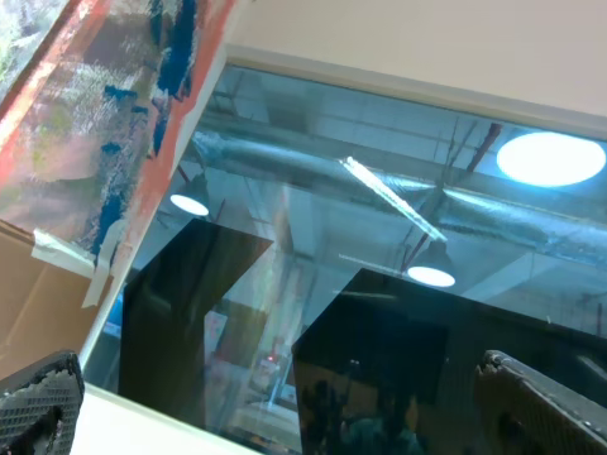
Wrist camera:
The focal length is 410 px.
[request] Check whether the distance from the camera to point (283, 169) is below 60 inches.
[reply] yes
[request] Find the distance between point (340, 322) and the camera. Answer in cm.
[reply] From the viewpoint of this photo, point (340, 322) is 89.0 centimeters away.
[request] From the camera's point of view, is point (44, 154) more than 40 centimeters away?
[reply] yes
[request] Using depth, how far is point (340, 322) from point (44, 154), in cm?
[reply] Taking depth into account, point (340, 322) and point (44, 154) are 64.3 centimeters apart.
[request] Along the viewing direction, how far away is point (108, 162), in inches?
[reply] The range from the camera to point (108, 162) is 30.3 inches.
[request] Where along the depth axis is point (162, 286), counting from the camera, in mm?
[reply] The estimated depth of point (162, 286) from the camera is 927 millimeters.
